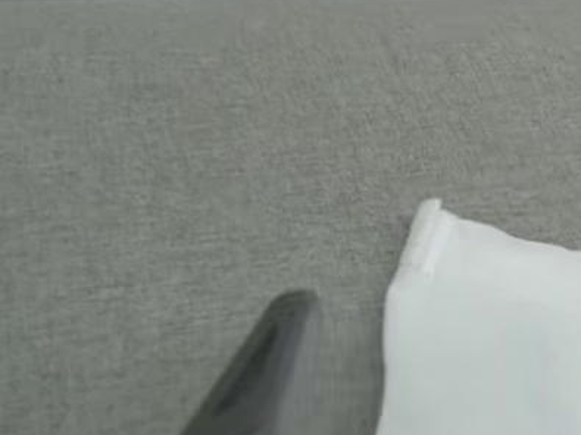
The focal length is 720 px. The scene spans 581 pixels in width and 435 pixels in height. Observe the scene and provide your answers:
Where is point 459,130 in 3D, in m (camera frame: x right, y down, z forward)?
(0.046, -0.024, 0.197)

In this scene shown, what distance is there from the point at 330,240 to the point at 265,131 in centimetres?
3.7

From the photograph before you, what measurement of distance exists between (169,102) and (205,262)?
0.165ft

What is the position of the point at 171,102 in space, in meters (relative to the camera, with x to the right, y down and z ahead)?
(-0.029, -0.029, 0.203)

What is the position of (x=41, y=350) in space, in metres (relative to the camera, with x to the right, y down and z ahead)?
(-0.050, 0.028, 0.164)

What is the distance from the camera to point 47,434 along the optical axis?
15.4 centimetres

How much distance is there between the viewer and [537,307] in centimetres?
16.5

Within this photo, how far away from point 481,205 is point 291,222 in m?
0.048

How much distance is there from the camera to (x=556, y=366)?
6.15 inches

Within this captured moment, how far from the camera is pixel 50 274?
17.3 centimetres

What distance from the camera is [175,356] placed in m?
0.162

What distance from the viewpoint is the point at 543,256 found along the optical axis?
173 millimetres

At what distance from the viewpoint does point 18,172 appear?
0.189 meters

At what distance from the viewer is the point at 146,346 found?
16.4cm

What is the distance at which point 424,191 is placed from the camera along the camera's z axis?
0.185 meters

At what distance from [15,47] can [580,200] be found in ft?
0.507

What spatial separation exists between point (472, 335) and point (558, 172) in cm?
5.8

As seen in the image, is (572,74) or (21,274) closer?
(21,274)

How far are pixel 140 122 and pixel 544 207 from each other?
106 millimetres
